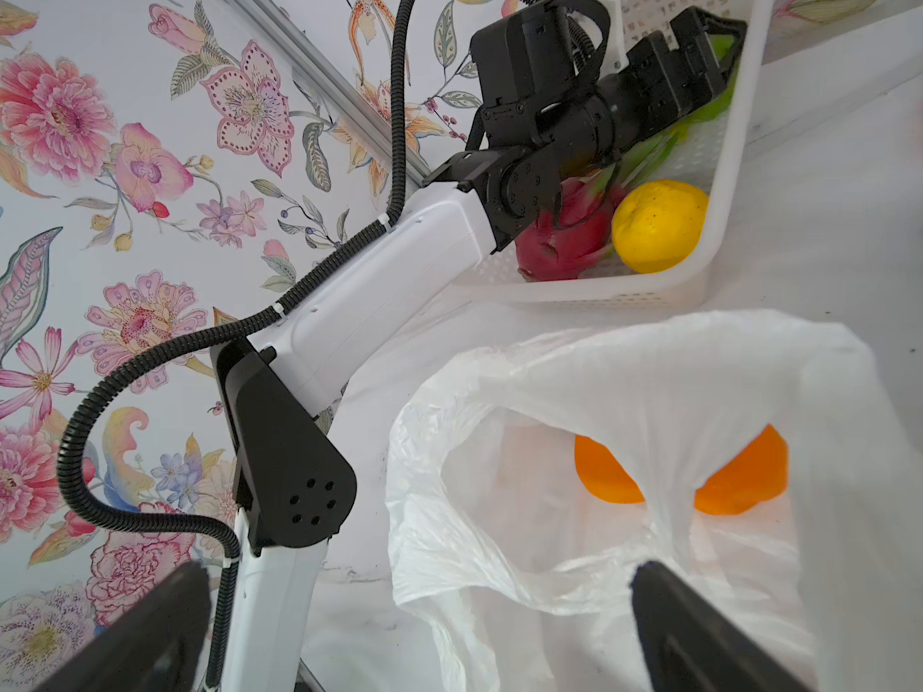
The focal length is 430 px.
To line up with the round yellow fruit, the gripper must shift right.
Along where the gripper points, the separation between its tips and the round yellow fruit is 29.0 centimetres.
